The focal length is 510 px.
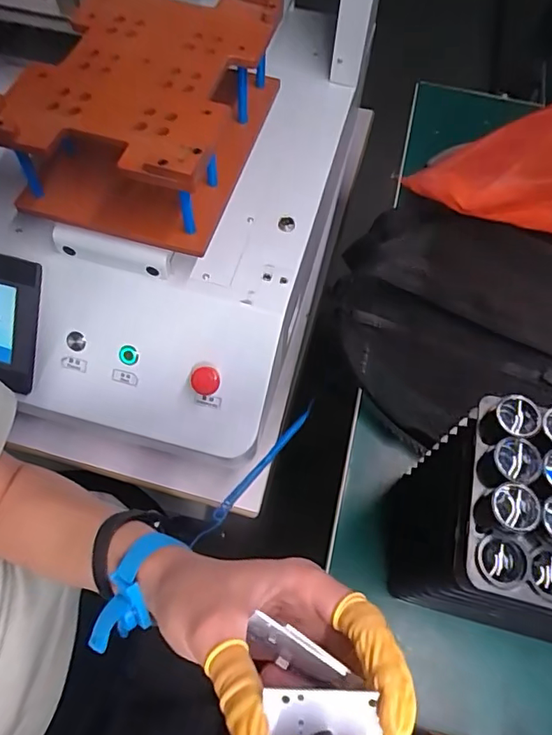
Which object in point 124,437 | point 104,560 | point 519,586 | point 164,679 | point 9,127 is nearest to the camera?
point 519,586

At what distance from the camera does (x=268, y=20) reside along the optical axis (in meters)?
0.498

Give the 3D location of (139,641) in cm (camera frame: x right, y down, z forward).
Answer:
(-13.3, 26.7, 49.8)

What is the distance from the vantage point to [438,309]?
1.509ft

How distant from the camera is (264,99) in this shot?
586 mm

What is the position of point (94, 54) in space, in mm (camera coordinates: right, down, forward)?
(-171, -295, 478)

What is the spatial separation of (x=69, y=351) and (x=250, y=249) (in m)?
0.224

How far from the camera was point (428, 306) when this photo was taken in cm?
46.1

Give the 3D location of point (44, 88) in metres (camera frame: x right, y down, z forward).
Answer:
(-0.204, -0.247, 0.448)

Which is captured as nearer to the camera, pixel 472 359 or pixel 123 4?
pixel 472 359

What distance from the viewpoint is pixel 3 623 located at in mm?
431

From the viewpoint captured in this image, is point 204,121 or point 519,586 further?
point 204,121

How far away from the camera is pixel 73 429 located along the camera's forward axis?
24.52 inches

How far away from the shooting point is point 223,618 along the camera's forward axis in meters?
0.239

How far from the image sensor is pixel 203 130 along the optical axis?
44.0 centimetres

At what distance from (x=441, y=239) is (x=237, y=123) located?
0.848ft

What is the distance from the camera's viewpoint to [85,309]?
1.759 ft

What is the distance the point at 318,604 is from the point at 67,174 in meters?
0.477

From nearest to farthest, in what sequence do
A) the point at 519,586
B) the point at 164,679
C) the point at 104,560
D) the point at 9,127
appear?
1. the point at 519,586
2. the point at 104,560
3. the point at 9,127
4. the point at 164,679

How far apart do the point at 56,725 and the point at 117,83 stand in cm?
57.4

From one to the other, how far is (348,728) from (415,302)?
0.347 m

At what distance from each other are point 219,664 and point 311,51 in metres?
0.764

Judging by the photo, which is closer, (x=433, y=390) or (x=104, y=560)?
(x=104, y=560)
